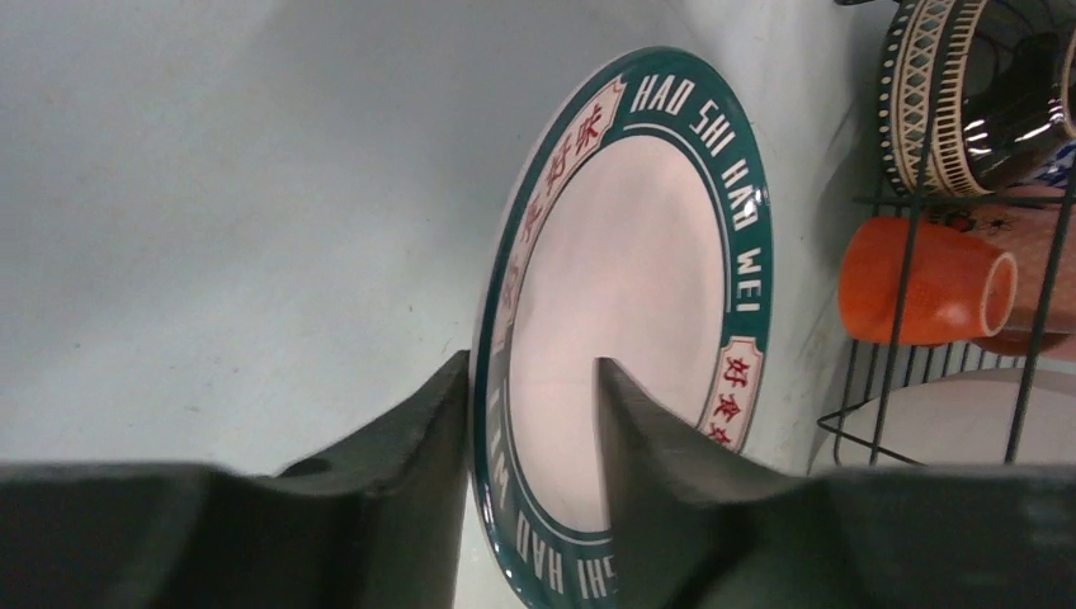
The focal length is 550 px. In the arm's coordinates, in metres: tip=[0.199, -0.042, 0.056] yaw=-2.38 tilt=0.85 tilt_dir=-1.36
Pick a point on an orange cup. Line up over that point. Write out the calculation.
Orange cup: at (962, 275)
Where the gripper would land: (457, 331)
Offset right in the picture ≈ 0.206 m
Offset up in the picture ≈ 0.013 m
Picture right, in the arm's axes = (cos(yaw), sin(yaw)) = (cos(-2.38), sin(-2.38)) = (-0.724, -0.690)
Picture up, in the arm's axes = (-sin(yaw), cos(yaw)) = (0.690, -0.724)
Move = offset right × picture right + offset up × picture up = 0.206 × (-0.724, -0.690) + 0.013 × (0.690, -0.724) = (-0.140, -0.152) m
Target = tip + move = (0.199, -0.042) + (-0.140, -0.152) = (0.059, -0.194) m
Distance to move = √((-0.140)² + (-0.152)²) = 0.207 m
Lined up before moving (within 0.02 m)? 0.207 ≥ 0.02, so no
